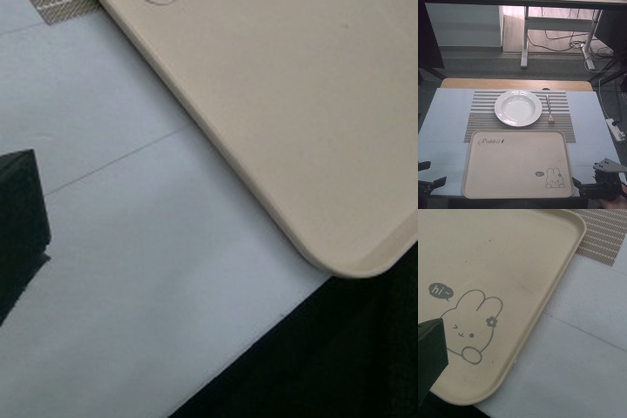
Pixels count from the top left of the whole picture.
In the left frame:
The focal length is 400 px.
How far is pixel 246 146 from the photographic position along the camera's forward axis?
21.6cm

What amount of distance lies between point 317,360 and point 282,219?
3.07 inches

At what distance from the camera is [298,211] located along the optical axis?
208 mm

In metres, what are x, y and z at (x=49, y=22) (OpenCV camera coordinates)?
(-0.088, -0.102, 0.217)

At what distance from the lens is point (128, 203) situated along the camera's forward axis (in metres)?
0.187

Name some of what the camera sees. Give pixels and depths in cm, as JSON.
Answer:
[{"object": "tray", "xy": [338, 101], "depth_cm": 24.9}]

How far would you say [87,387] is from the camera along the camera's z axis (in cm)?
15.2

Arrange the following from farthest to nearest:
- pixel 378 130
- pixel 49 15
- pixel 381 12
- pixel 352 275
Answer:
pixel 381 12 > pixel 378 130 > pixel 49 15 > pixel 352 275

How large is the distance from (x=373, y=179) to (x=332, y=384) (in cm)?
11.6

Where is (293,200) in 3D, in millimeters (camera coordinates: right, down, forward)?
(45, -5, 210)

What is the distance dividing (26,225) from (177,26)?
192 mm

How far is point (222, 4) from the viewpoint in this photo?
0.838 ft

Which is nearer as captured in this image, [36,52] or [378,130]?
[36,52]

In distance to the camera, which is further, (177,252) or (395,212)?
(395,212)

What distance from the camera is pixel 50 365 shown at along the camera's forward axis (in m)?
0.151

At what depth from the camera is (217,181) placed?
0.674 ft

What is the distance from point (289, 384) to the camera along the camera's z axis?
199mm
